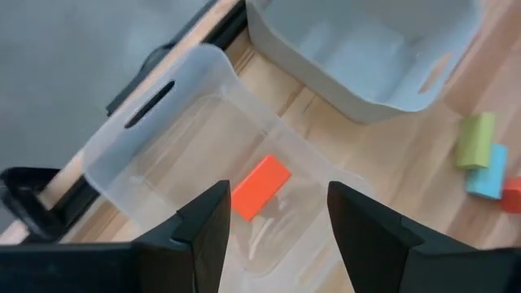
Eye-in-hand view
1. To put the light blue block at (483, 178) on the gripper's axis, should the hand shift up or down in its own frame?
down
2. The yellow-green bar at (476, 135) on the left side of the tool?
no
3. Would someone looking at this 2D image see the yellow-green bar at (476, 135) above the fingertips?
yes
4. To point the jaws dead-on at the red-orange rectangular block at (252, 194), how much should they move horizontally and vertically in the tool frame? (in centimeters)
1.9cm left, 6.7cm down
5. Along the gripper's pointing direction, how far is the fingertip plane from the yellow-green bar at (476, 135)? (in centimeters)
17.8cm
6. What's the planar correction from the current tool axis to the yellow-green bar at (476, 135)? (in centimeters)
22.4cm right, 2.8cm down
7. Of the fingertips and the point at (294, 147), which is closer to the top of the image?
the point at (294, 147)
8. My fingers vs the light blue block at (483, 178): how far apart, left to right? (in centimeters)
23.6cm right
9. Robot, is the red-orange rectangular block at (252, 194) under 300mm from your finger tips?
yes
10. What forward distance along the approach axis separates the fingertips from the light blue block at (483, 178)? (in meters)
0.166m
